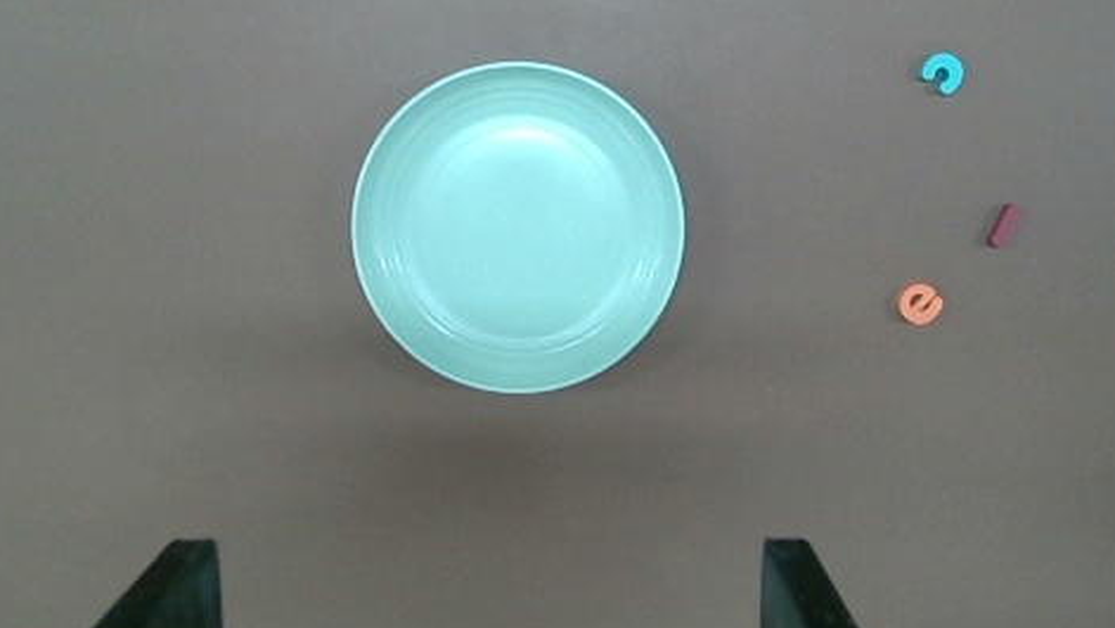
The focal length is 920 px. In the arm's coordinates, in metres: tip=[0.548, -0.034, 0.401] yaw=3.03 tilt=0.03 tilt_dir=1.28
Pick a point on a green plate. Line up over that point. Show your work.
Green plate: pixel (514, 223)
Spot straight below the gripper: (539, 235)
Gap right in the image ≈ -0.015 m
Gap up in the image ≈ 0.007 m
Image right, in the arm's axes = (cos(yaw), sin(yaw)) = (cos(3.03), sin(3.03)) = (-0.994, 0.111)
Image up, in the arm's axes = (-sin(yaw), cos(yaw)) = (-0.111, -0.994)
Move = gap right × image right + gap up × image up = -0.015 × (-0.994, 0.111) + 0.007 × (-0.111, -0.994) = (0.014, -0.009) m
Goal = tip + move = (0.548, -0.034) + (0.014, -0.009) = (0.562, -0.043) m
Distance to move = √(0.014² + (-0.009)²) = 0.017 m
Lined up before moving (within 0.02 m)? 0.017 < 0.02, so yes
